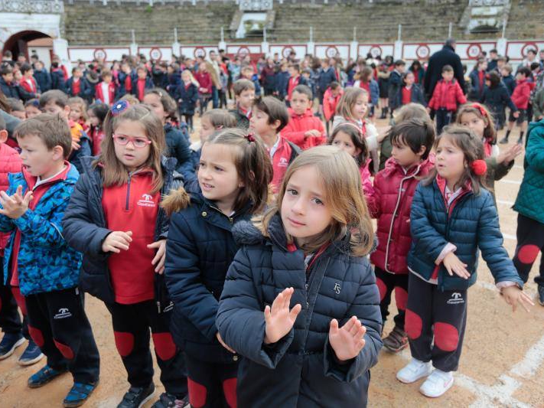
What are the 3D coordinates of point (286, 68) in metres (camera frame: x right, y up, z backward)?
(0.52, 4.88, -15.78)

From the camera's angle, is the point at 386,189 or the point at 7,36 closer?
the point at 386,189

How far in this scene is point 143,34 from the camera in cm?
2736

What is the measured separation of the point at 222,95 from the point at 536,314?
1362 centimetres

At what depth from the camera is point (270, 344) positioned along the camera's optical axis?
1507 mm

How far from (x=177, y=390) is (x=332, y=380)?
4.59 ft

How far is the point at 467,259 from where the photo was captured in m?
2.67

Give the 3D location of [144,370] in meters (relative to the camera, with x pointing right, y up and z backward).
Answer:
(-0.80, -1.04, -2.72)

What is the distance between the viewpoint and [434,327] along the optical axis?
284cm

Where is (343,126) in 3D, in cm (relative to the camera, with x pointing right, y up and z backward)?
(56, 61, -348)

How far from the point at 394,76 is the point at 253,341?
1295 cm

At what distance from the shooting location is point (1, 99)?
371 centimetres

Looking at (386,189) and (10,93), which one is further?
(10,93)

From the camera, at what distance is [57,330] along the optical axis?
2664 mm

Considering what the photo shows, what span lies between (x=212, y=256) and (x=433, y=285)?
1524 millimetres

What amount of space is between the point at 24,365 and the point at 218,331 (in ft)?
7.35

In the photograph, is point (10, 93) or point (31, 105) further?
point (10, 93)

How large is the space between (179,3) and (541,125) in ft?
107

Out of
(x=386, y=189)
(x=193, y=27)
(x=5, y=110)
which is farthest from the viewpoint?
(x=193, y=27)

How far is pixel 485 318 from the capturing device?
12.1 feet

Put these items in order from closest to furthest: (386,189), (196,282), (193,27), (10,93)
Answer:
(196,282), (386,189), (10,93), (193,27)

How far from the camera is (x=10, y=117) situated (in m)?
3.44

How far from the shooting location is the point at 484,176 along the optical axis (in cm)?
269
